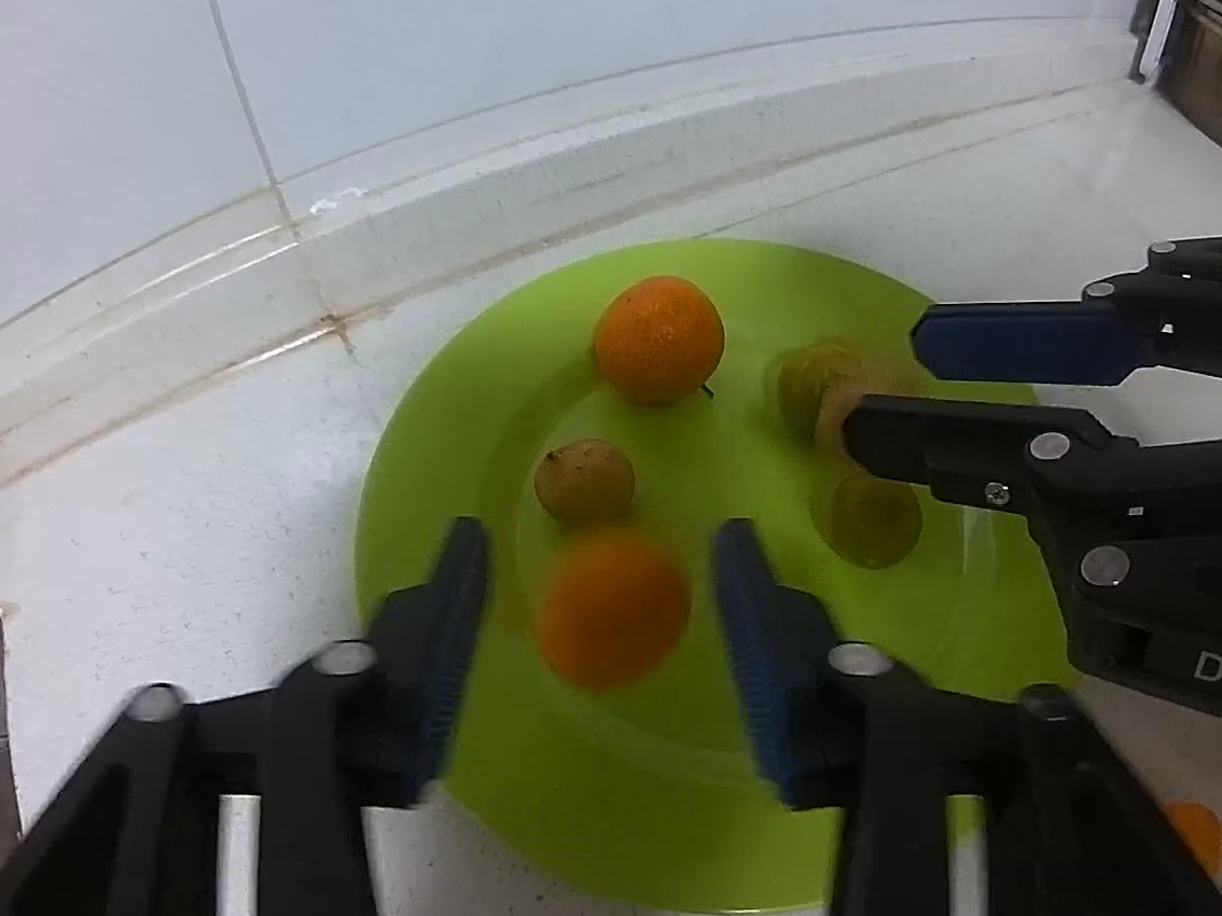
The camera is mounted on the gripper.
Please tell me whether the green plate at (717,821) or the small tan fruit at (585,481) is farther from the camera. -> small tan fruit
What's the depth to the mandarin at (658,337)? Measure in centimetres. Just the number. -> 19.5
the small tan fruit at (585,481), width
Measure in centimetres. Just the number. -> 2.8
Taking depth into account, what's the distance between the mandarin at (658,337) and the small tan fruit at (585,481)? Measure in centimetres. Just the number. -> 4.9
